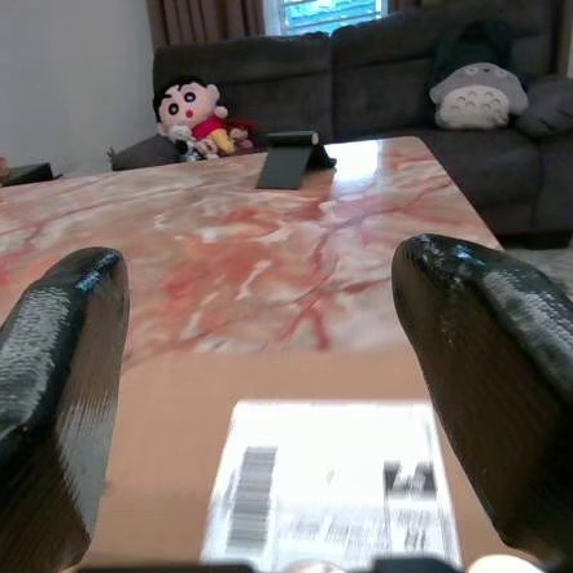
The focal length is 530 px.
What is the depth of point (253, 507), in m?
0.23
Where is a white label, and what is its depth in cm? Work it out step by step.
Position in the image: (339, 482)
Edges: (214, 487), (446, 487)
Size in pixels = 446 - 214 = 232 px
Actual size ≈ 9.9 cm
Depth = focal length · actual size / size in pixels = 530 · 9.9 / 232 = 22.6 cm
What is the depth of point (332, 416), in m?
0.27
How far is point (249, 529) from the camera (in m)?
0.22
